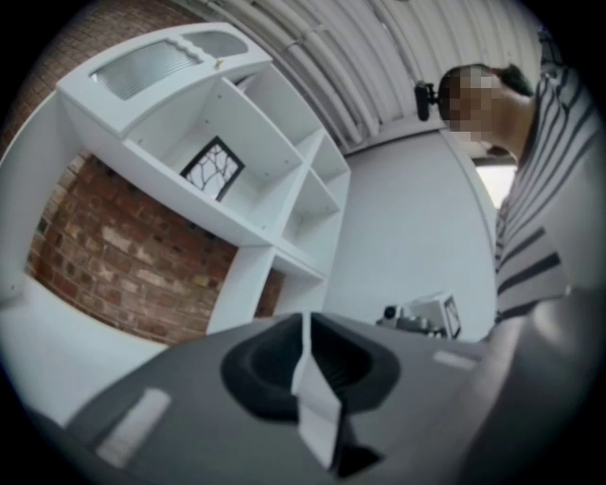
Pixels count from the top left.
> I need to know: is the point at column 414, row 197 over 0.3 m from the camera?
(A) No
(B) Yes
B
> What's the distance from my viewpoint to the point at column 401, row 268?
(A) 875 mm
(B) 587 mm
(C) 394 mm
B
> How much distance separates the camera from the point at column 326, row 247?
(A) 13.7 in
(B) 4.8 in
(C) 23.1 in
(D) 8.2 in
C
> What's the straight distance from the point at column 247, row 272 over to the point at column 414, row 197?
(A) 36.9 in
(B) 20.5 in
A
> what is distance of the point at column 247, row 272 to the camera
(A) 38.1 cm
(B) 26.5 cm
A
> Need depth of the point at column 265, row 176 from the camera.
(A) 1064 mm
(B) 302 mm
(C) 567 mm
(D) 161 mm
C
